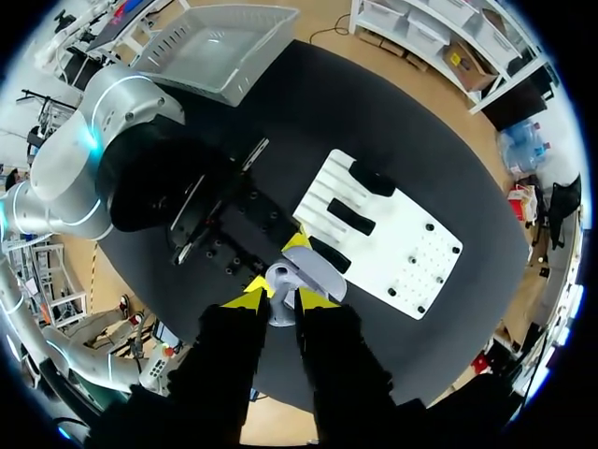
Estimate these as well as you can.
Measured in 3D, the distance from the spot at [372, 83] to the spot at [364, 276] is 13 inches.
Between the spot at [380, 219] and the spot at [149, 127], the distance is 11 inches.
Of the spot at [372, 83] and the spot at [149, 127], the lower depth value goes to the spot at [149, 127].
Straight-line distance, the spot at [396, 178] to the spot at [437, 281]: 8 inches.
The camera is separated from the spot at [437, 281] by 10 inches.
